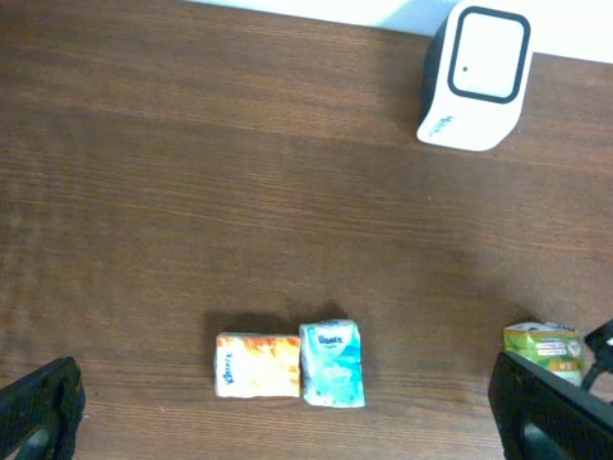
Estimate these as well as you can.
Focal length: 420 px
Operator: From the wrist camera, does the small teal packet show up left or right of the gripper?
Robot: right
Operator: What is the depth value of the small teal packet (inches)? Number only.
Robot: 14.6
